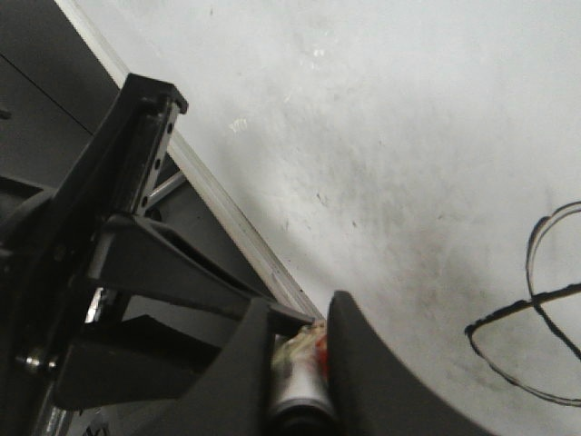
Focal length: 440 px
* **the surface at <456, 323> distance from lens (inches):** 7.6
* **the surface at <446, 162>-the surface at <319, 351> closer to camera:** surface at <319, 351>
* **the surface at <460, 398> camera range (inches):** 7.9
